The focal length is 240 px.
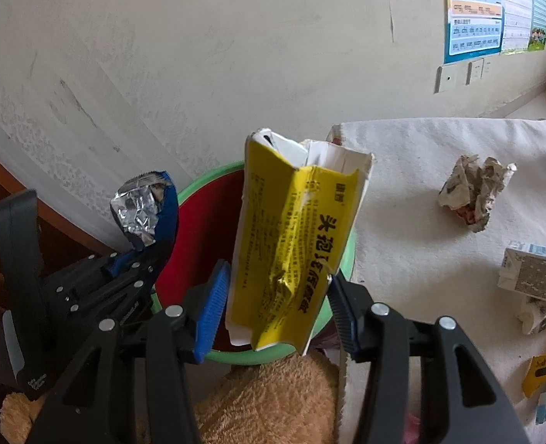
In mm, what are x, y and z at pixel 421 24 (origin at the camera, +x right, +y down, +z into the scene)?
(324, -423, 300)

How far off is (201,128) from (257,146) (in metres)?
0.367

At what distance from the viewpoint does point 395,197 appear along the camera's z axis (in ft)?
0.781

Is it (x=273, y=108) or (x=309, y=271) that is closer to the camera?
(x=309, y=271)

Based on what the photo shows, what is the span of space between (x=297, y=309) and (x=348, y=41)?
0.450 meters

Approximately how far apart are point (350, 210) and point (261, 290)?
0.173ft

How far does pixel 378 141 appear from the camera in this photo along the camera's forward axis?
279 millimetres

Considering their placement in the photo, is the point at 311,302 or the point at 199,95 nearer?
the point at 311,302

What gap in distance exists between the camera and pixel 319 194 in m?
0.089

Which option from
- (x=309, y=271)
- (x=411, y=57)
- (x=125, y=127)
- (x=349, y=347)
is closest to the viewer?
(x=349, y=347)

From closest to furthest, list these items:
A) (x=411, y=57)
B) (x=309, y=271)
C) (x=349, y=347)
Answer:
1. (x=349, y=347)
2. (x=309, y=271)
3. (x=411, y=57)

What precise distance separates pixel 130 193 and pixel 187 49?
0.840ft

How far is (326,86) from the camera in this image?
0.403 m

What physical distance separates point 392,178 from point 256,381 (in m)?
0.257

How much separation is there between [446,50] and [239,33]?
1.732 feet

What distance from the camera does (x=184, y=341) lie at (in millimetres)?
67

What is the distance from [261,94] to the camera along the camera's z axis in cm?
38.3

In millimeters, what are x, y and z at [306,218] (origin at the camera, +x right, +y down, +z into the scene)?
(13, -1, 93)

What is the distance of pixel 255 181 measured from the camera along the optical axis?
9.4 centimetres

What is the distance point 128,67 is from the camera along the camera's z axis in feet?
0.851

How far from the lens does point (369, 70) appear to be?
0.389 meters

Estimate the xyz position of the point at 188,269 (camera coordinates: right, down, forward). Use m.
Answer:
(-0.125, 0.071, 0.331)

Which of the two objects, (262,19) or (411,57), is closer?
(262,19)
